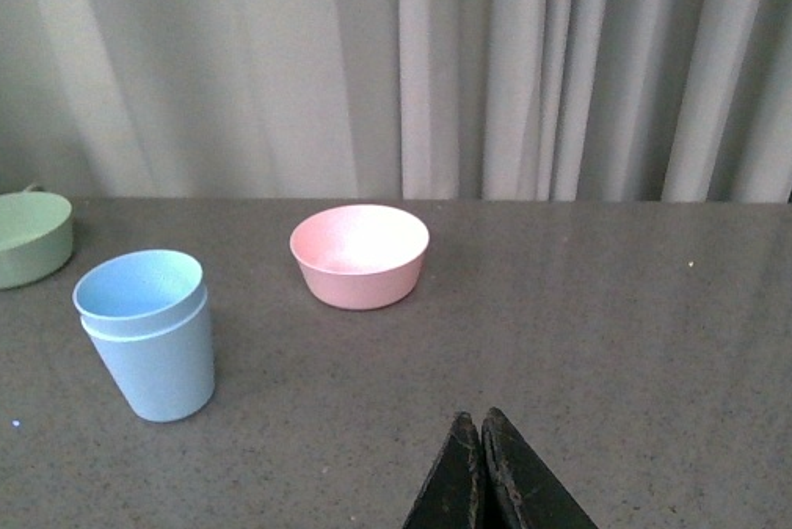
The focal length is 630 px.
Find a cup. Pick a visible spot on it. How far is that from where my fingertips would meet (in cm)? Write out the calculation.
Where the fingertips would meet: pixel (476, 427), depth ≈ 10.0 cm
Cup: pixel (121, 295), depth ≈ 41.7 cm
Forward = object depth - fingertip depth = 41.7 - 10.0 = 31.7 cm
Right of the fingertips ≈ -21.3 cm
Down from the fingertips ≈ -1.6 cm
Distance = √(forward² + right² + down²) = √(31.7² + (-21.3)² + (-1.6)²) = 38.2 cm
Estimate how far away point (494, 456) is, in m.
0.086
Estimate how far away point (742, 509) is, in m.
0.365
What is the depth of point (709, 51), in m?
0.618
